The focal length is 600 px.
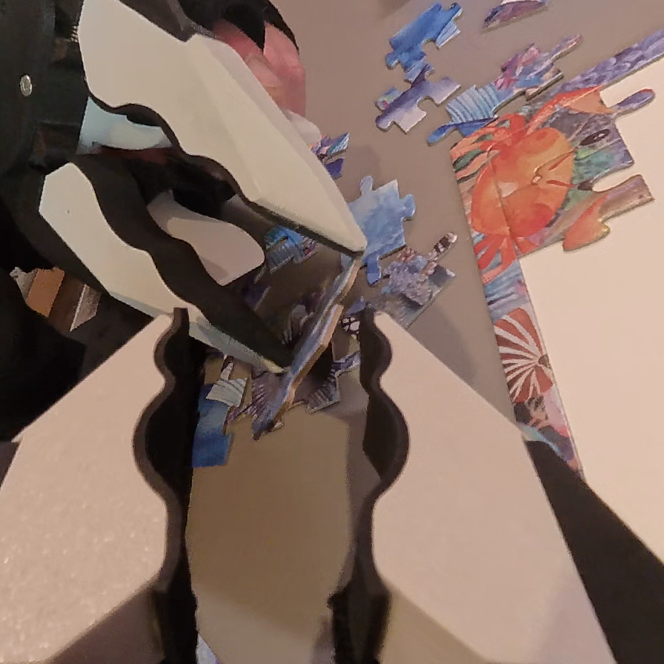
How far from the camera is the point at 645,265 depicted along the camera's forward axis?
8.29 inches

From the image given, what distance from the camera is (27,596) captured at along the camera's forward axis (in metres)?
0.063

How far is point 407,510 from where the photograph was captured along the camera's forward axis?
0.080m

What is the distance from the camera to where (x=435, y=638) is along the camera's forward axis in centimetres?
6.5

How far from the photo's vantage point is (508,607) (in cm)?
6.8
